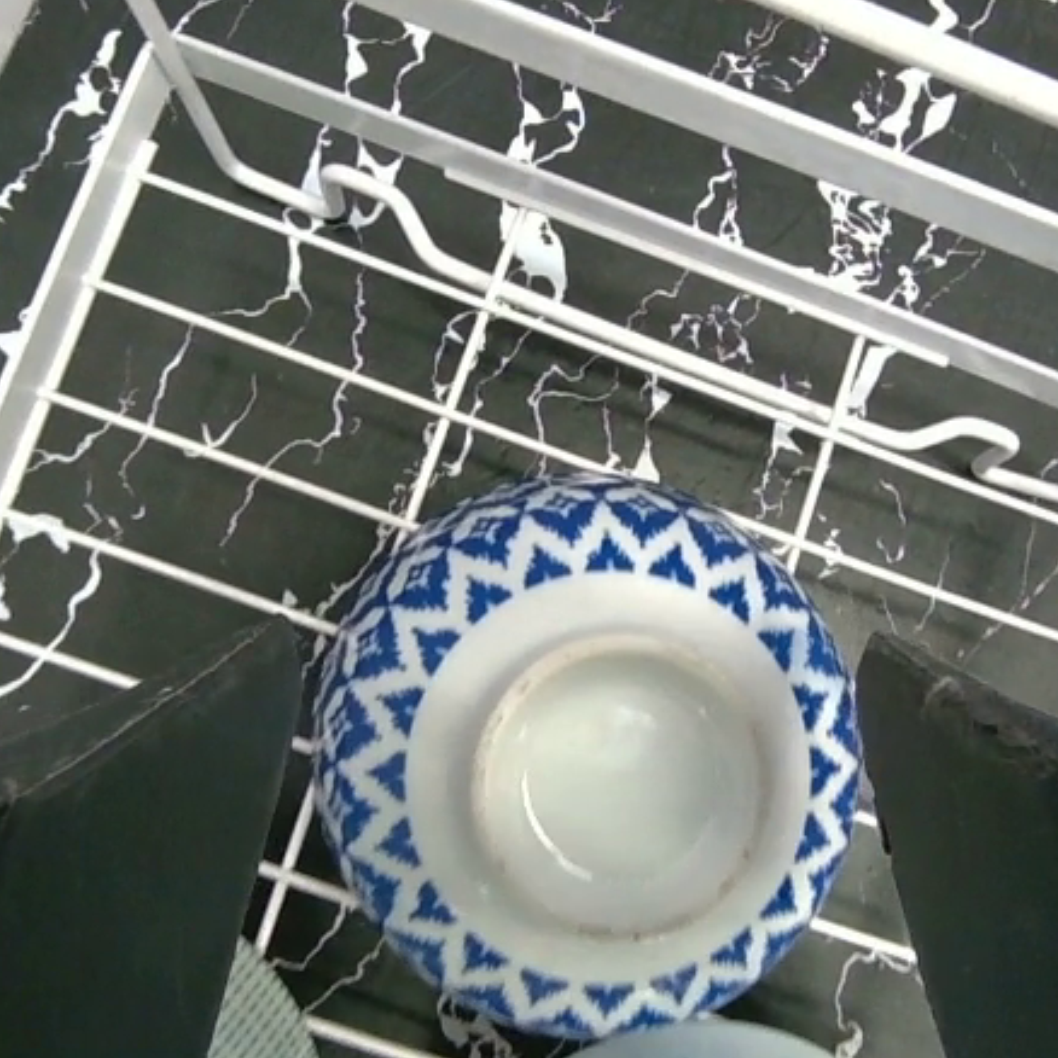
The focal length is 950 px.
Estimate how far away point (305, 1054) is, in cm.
19.1
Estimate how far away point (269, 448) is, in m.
0.252
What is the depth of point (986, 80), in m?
0.124
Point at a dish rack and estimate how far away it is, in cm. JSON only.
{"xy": [179, 66], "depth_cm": 20.7}
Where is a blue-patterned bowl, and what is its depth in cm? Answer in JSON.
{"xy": [588, 757], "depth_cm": 15.0}
